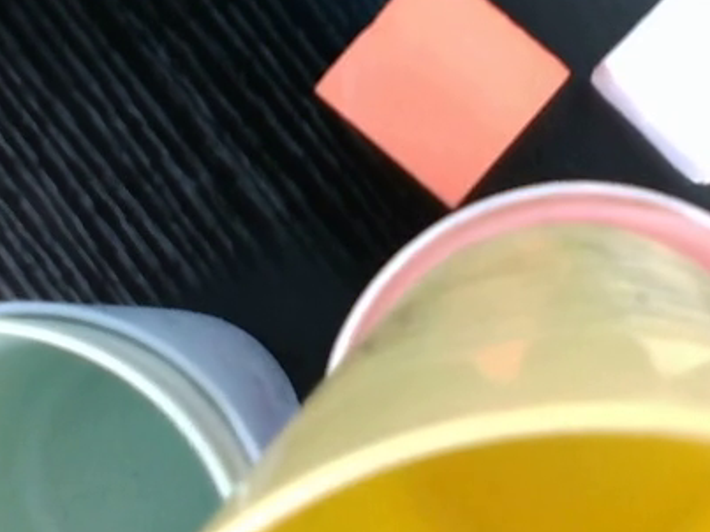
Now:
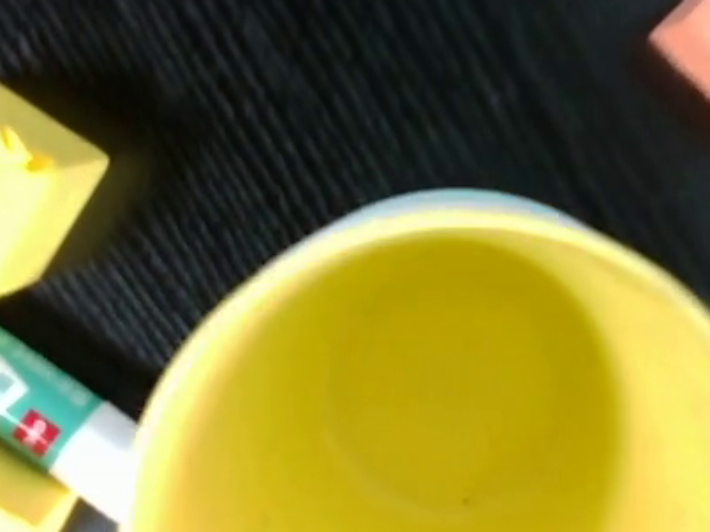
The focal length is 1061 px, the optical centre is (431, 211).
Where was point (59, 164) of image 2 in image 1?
out of view
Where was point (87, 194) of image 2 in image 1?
out of view
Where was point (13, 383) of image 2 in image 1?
out of view
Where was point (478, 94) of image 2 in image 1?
[170, 184]
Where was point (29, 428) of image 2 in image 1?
out of view
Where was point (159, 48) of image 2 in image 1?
out of view
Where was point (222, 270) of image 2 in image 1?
out of view
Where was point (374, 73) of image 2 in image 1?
[61, 173]
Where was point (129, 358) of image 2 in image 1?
out of view
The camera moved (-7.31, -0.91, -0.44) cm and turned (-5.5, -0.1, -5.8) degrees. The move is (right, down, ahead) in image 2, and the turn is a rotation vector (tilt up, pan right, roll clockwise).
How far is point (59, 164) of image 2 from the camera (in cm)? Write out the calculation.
In image 1: out of view, so can't triangulate
Depth by eye ≈ 23.3 cm
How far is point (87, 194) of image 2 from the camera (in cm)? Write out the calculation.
In image 1: out of view, so can't triangulate
Depth by eye ≈ 26.4 cm
